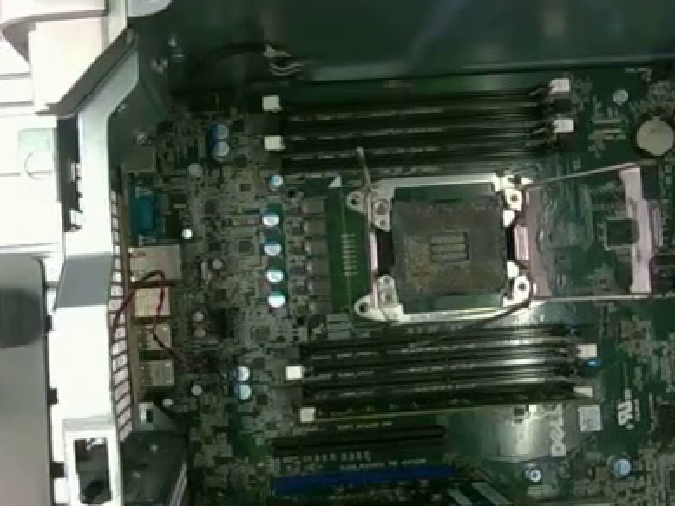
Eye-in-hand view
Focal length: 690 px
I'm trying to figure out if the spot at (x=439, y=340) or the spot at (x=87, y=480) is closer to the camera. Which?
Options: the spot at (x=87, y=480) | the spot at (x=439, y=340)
the spot at (x=87, y=480)
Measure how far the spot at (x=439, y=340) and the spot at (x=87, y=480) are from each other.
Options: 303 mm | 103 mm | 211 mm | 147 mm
211 mm
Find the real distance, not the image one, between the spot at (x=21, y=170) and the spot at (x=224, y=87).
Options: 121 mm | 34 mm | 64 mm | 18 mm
121 mm
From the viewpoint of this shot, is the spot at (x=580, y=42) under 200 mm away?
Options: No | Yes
No
